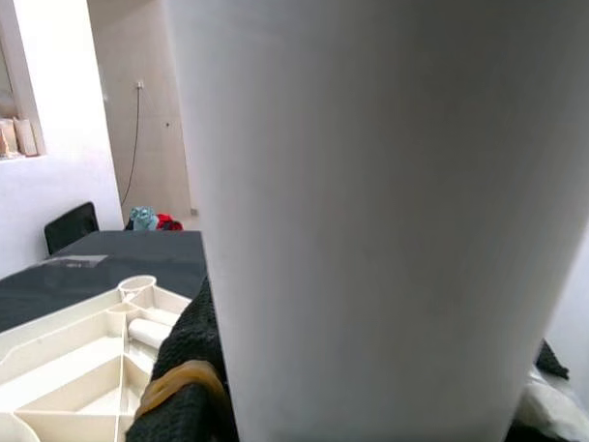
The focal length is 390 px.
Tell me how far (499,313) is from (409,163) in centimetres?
2.7

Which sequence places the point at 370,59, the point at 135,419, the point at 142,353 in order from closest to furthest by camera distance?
the point at 370,59 < the point at 135,419 < the point at 142,353

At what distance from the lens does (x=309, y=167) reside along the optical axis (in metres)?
0.047

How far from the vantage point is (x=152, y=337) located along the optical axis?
44.4cm

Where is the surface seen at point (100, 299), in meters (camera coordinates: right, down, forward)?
(-0.267, 0.107, 0.538)

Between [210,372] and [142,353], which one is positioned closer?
[210,372]

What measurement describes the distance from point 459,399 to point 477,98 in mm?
45

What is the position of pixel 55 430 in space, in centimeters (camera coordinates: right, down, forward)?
(-19.5, 17.1, 32.3)

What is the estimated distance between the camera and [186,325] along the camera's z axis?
0.243 ft

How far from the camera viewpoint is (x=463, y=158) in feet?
0.144

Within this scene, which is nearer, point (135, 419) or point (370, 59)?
point (370, 59)

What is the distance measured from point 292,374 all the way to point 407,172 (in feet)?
0.116

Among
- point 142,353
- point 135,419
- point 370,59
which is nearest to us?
point 370,59

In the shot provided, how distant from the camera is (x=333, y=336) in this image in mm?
55

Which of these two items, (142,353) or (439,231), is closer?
(439,231)

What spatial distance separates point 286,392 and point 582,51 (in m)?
0.059

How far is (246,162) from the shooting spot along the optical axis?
50mm

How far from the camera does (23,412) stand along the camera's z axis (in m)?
0.342

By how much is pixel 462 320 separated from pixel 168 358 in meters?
0.049

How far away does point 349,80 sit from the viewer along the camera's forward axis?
0.042 metres

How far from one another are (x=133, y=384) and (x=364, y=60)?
420 millimetres

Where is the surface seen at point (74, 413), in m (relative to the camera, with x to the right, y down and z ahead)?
(-0.187, 0.164, 0.335)

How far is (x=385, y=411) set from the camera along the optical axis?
60 mm
